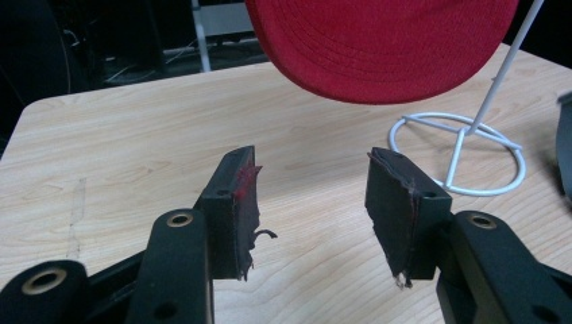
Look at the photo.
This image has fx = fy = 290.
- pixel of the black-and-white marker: not in the image
- depth at the red cap at (385, 41): 16.4 cm
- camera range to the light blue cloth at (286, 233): light blue cloth not visible
- point (219, 76) → point (74, 137) length: 20.8 cm
